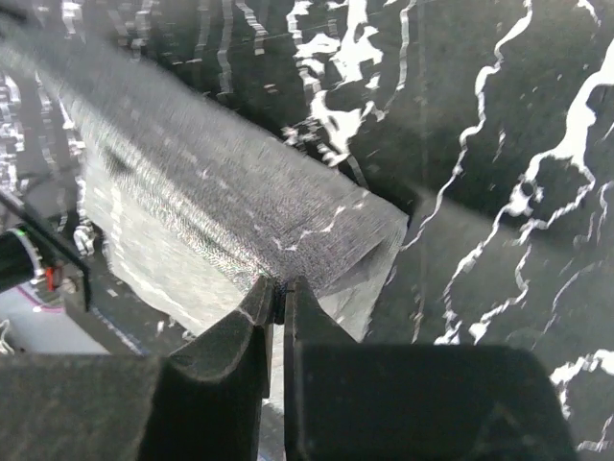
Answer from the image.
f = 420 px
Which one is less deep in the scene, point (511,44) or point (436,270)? point (511,44)
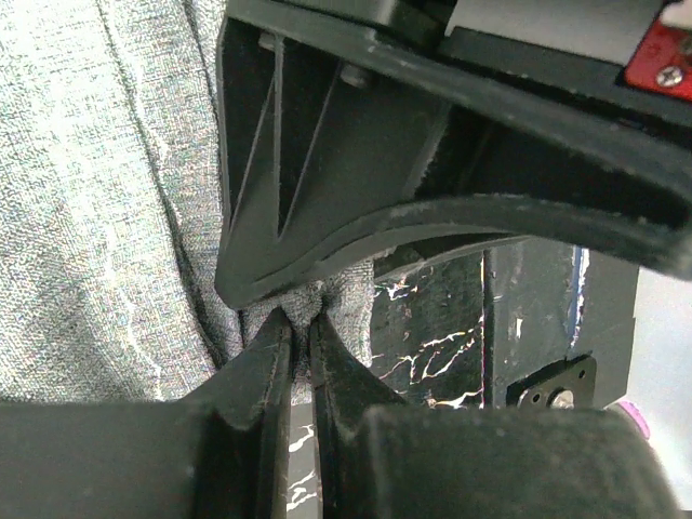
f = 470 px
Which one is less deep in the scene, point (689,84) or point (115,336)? point (689,84)
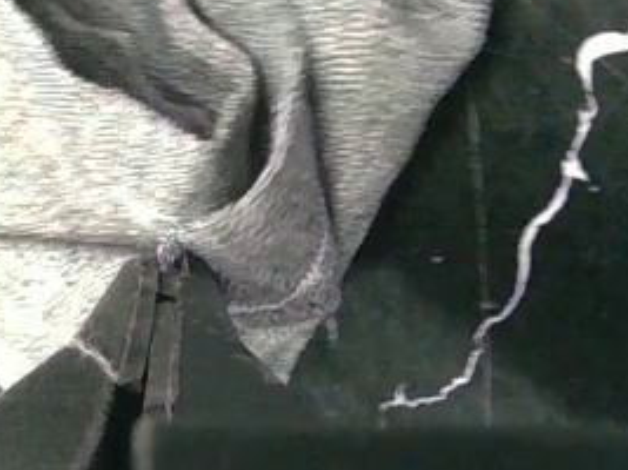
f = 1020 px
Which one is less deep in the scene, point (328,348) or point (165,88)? point (165,88)
